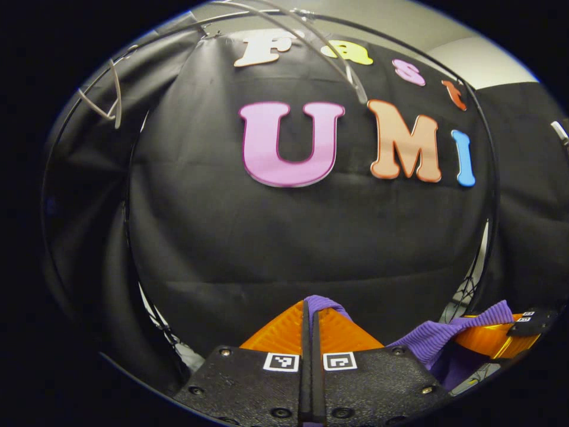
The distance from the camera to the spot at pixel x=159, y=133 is 0.42 m.
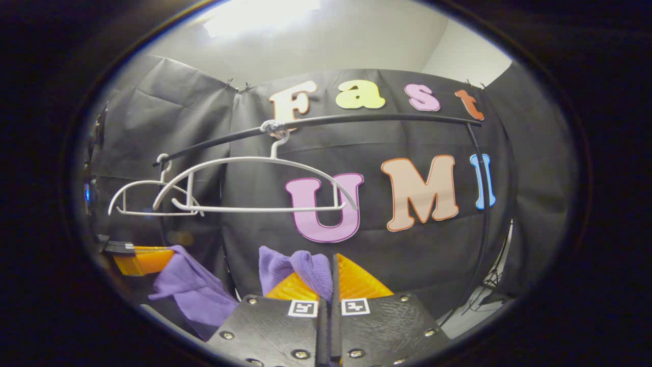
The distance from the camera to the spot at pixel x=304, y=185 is 0.63 m.
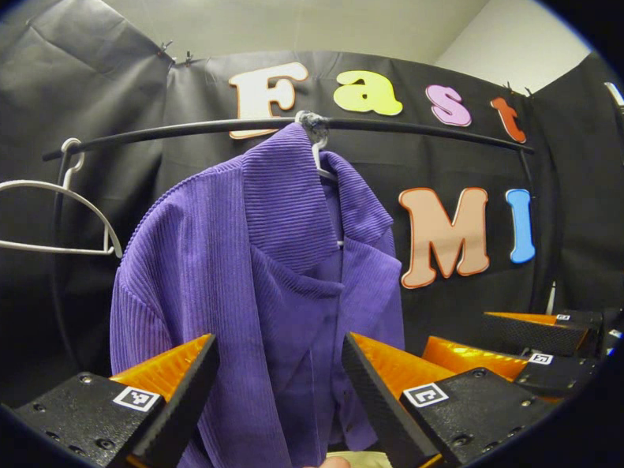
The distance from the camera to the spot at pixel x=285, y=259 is 0.20 m.
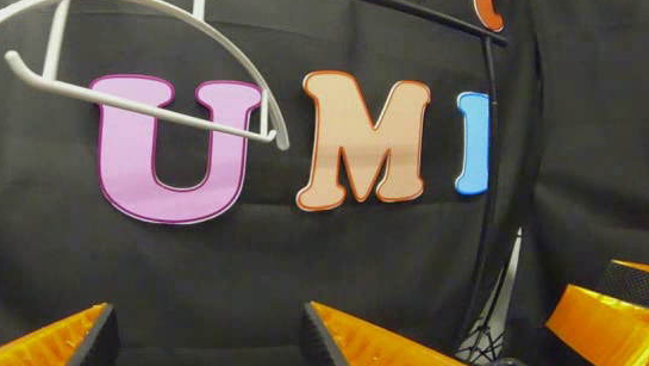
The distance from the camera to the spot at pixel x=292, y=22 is 0.66 m.
